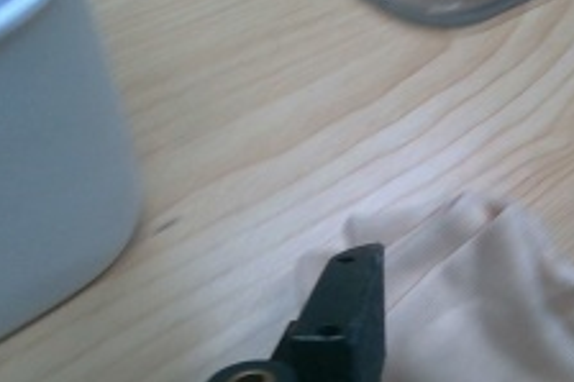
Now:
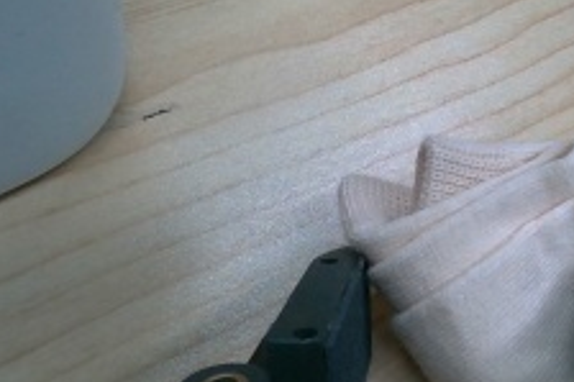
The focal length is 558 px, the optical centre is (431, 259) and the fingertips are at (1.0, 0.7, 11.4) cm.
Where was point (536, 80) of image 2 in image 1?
[456, 154]
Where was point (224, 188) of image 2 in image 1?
[219, 274]
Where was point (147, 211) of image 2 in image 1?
[164, 300]
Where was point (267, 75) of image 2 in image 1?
[245, 185]
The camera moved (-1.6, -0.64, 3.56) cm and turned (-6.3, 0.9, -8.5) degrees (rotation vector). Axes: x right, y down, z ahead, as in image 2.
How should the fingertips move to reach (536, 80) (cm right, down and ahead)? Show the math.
Same point in image 1: (456, 154)
Lens distortion: small
With the camera's turn undone = (456, 154) rotated by (6.3, -0.9, 8.5) degrees = (468, 94)
Disparity in x = 468 - 536 = -68 px
Pixels from centre = 468 - 431 = 37 px
Depth = (focal length * move right - pixels from centre * move ahead) / disparity = (558 * (-1.6) - 37 * 3.56) / (-68) = (-892.8 - 131.72) / (-68) = -1024.52 / (-68) = 15.1 cm
Right of the camera = (x - centre x) * depth / focal length = (536 - 431) * 15.1 / 558 = 2.8 cm
Down from the camera = (y - centre y) * depth / focal length = (80 - 259) * 15.1 / 558 = -4.8 cm
Offset = (right, down, depth) - fingertips = (2.8, -4.8, 15.1) - (1.0, 0.7, 11.4) = (1.8, -5.5, 3.7) cm
Is that point where the fingertips would close? no
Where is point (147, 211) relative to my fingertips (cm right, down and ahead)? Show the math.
Same point in image 1: (164, 300)
Lens distortion: small, but the parallax is too slight for a reliable depth
Estimated depth ≈ 10.7 cm
Right of the camera = (x - centre x) * depth / focal length = (147 - 431) * 10.7 / 558 = -5.4 cm
Down from the camera = (y - centre y) * depth / focal length = (211 - 259) * 10.7 / 558 = -0.9 cm
Offset = (right, down, depth) - fingertips = (-5.4, -0.9, 10.7) - (1.0, 0.7, 11.4) = (-6.4, -1.6, -0.7) cm
Is that point where the fingertips would close? no
